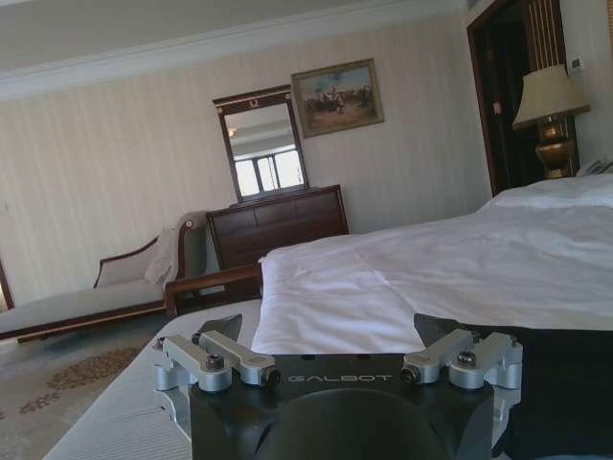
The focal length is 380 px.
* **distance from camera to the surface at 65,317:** 297cm
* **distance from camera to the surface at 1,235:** 354cm
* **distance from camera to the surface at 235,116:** 354cm
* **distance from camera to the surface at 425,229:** 144cm
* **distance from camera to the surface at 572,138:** 255cm
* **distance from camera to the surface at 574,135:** 257cm
